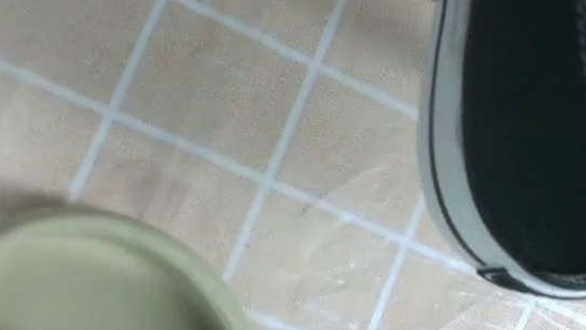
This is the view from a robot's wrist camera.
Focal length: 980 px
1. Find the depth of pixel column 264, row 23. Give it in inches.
12.0 in or so.
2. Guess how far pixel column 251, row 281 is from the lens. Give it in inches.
About 11.7 in from the camera.
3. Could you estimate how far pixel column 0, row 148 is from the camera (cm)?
Approximately 28.7 cm.
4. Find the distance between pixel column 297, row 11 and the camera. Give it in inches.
The camera is 12.1 in from pixel column 297, row 11.
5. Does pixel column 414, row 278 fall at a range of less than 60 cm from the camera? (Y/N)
Y
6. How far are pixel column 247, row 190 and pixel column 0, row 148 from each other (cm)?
~6.7 cm
